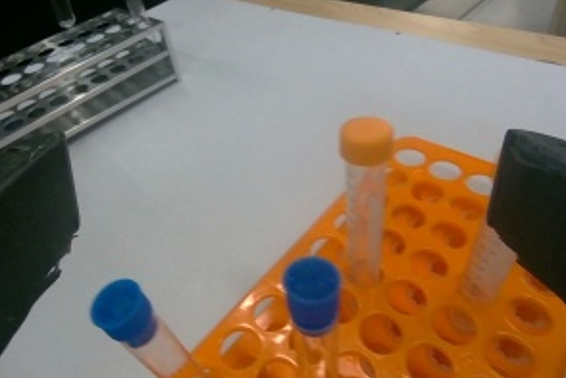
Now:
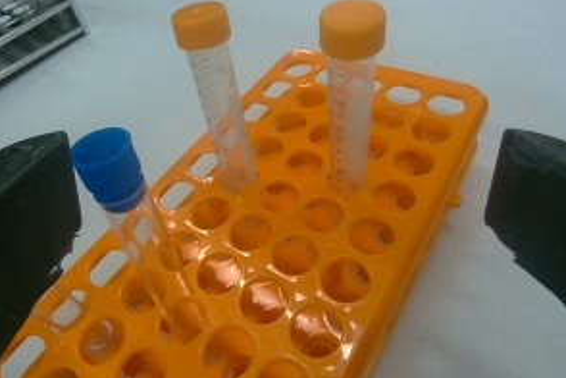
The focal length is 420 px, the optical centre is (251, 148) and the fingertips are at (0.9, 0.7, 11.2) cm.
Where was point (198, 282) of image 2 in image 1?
[328, 377]
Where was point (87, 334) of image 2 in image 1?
out of view
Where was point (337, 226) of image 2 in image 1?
[471, 341]
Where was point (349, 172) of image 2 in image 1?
[482, 285]
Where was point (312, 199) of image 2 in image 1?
[442, 306]
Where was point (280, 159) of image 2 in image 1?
[402, 255]
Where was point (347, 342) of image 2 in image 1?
out of view
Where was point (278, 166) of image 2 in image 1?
[401, 263]
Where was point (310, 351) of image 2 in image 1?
out of view
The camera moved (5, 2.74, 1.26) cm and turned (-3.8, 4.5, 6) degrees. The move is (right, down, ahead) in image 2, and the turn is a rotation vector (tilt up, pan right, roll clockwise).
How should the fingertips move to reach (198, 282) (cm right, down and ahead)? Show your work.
Same point in image 1: (328, 377)
Lens distortion: small
Without the rotation = (328, 377) rotated by (3.8, -4.5, -6) degrees = (313, 332)
Disparity in x = 313 − 198 = 115 px
Pixels from centre = 313 − 251 = 62 px
Depth = (focal length × move right − pixels from centre × move ahead) / disparity = (420 × 5 − 62 × 1.26) / 115 = (2100 − 78.12) / 115 = 2021.88 / 115 = 17.6 cm
Right of the camera = (x − centre x) × depth / focal length = (198 − 251) × 17.6 / 420 = -2.2 cm
Down from the camera = (y − centre y) × depth / focal length = (282 − 148) × 17.6 / 420 = 5.6 cm
Offset = (right, down, depth) − fingertips = (-2.2, 5.6, 17.6) − (0.9, 0.7, 11.2) = (-3.1, 4.9, 6.4) cm
Would closing now pinch that exact spot? no
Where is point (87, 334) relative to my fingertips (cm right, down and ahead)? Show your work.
Same point in image 1: out of view, so can't triangulate
Depth ≈ 16.1 cm
Right of the camera = (x − centre x) × depth / focal length = (87 − 251) × 16.1 / 420 = -6.3 cm
Down from the camera = (y − centre y) × depth / focal length = (334 − 148) × 16.1 / 420 = 7.1 cm
Offset = (right, down, depth) − fingertips = (-6.3, 7.1, 16.1) − (0.9, 0.7, 11.2) = (-7.2, 6.4, 4.9) cm
Would closing now pinch that exact spot? no
